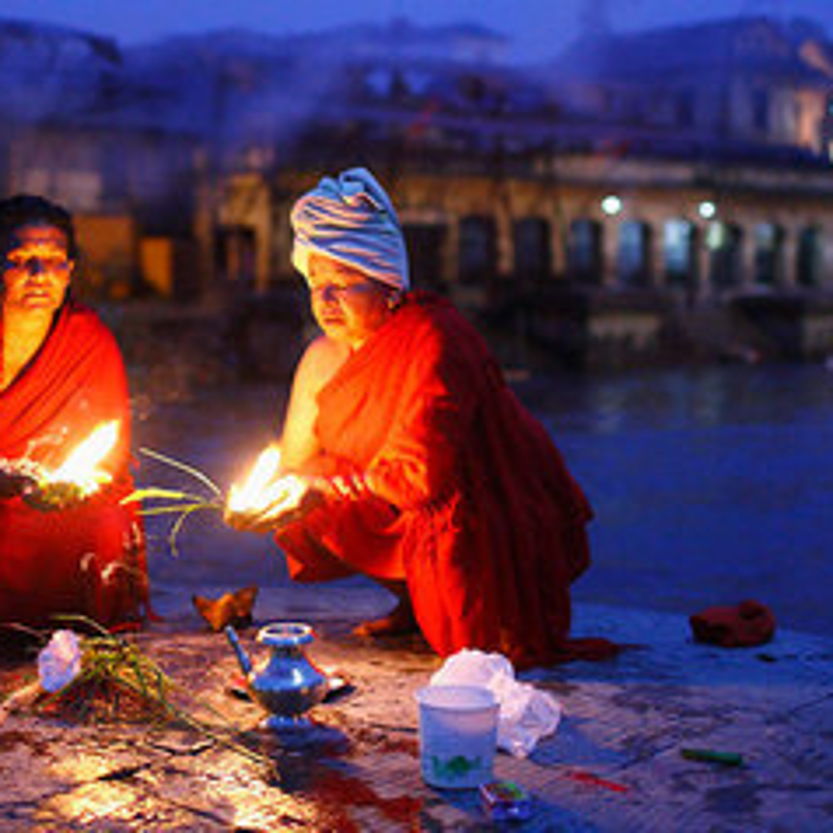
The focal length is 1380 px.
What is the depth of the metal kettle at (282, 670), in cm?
380.1
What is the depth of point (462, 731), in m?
3.326
